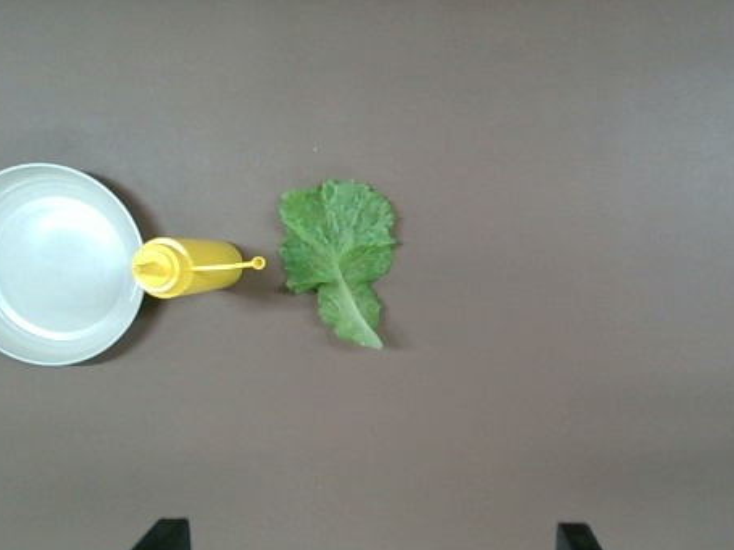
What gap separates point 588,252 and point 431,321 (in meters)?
0.171

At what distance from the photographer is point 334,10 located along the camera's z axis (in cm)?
62.3

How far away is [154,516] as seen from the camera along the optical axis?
667mm

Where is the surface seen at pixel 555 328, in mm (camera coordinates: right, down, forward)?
(191, 54, 615)

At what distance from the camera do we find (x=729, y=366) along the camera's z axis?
0.599 meters

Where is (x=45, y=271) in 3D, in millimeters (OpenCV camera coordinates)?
(-322, -2, 657)

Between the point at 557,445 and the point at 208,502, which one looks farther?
the point at 208,502

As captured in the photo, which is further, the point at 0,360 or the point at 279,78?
the point at 0,360

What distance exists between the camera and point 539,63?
605 mm

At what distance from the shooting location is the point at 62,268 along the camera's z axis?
0.655 metres

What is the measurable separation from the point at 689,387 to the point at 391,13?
1.564ft

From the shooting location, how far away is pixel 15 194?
0.650 m

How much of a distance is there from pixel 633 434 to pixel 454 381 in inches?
7.59

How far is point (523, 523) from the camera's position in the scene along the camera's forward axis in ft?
2.058

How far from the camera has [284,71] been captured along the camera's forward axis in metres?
0.630

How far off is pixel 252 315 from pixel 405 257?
0.167 metres

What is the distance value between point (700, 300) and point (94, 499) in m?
0.663

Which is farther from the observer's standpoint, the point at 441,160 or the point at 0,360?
the point at 0,360

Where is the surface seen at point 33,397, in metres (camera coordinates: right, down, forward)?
(-0.347, 0.129, 0.673)

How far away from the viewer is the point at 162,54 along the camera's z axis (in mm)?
641

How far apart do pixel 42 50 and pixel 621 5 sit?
56.8 cm
